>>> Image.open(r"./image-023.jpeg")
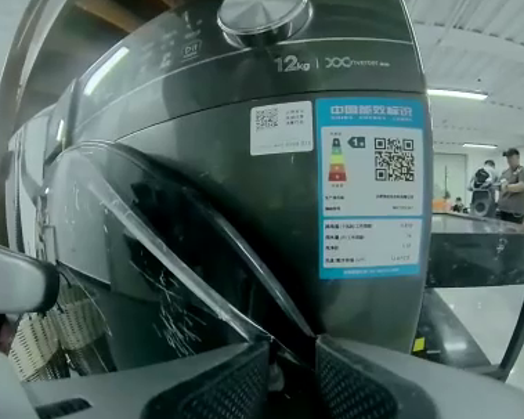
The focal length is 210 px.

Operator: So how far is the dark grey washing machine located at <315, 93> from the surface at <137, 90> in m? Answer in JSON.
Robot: {"answer_m": 0.159}
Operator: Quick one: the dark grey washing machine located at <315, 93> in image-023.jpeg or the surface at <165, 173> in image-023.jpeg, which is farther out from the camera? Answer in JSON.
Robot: {"answer": "surface at <165, 173> in image-023.jpeg"}
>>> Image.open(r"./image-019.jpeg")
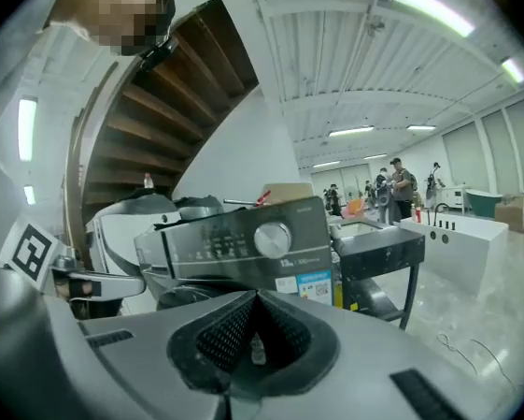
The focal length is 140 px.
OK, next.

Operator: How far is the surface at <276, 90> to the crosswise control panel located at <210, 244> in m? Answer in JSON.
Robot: {"answer_m": 2.152}
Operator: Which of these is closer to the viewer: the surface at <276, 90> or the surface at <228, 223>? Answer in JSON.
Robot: {"answer": "surface at <228, 223>"}
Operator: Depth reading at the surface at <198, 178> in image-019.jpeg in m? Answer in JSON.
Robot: {"answer_m": 1.833}
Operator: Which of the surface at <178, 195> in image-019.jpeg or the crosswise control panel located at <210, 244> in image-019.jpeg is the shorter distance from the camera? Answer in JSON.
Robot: {"answer": "crosswise control panel located at <210, 244> in image-019.jpeg"}
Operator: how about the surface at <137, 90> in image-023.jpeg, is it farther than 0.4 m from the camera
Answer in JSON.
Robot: {"answer": false}
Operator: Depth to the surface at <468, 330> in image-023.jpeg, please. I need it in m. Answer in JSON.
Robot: {"answer_m": 0.565}
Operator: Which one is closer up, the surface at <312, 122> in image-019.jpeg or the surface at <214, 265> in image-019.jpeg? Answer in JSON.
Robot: {"answer": "surface at <214, 265> in image-019.jpeg"}
